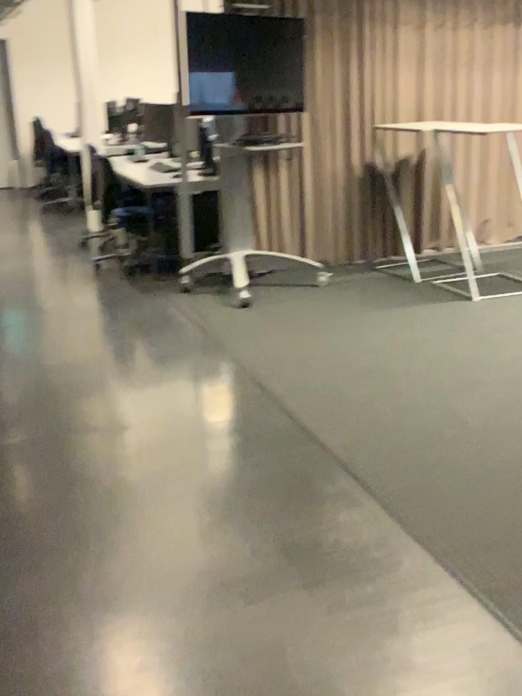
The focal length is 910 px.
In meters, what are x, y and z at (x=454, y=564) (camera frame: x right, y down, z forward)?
(0.61, 0.68, 2.87)

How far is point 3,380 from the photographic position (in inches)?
186

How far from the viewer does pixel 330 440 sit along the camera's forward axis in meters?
3.89

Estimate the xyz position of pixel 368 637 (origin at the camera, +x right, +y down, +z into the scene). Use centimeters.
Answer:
(30, 80, 254)

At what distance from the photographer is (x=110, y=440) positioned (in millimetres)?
3953

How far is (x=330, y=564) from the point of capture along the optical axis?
292cm

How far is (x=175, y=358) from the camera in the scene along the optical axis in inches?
196

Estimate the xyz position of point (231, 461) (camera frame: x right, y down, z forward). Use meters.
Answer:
(-0.12, 0.46, 3.72)

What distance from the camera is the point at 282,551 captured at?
9.86 feet

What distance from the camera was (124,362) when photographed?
492 centimetres

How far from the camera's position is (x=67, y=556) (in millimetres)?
3020

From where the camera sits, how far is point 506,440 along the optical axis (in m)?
3.78
